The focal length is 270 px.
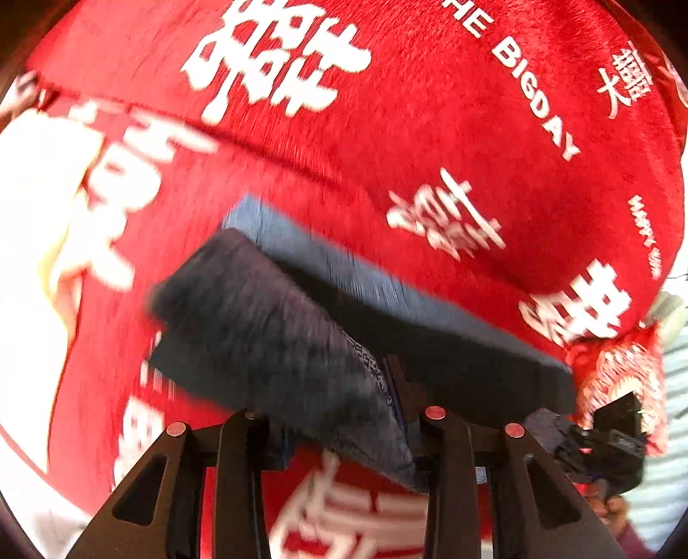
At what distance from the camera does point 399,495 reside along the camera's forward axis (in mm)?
213

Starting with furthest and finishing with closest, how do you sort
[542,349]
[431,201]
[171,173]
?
[542,349]
[431,201]
[171,173]

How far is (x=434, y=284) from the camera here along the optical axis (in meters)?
0.346

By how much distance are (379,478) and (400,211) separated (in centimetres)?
31.7

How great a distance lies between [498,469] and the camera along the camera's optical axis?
0.184 ft

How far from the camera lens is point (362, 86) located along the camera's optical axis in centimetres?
20.2

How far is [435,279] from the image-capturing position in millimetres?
352

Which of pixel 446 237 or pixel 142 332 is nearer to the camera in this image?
pixel 142 332

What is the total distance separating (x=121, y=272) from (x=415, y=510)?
0.366m

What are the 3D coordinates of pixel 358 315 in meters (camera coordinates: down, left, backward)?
(0.023, -0.012, -0.255)

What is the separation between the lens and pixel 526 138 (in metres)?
0.215

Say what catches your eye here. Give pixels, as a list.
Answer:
- red patterned cushion (619, 374)

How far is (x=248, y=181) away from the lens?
256 mm

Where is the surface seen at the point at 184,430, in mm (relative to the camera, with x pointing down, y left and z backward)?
(41, 48, -61)

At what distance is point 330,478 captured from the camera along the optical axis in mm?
201

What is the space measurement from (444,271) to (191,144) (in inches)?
14.67

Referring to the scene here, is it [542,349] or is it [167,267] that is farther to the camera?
[542,349]

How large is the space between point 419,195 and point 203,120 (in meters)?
0.267
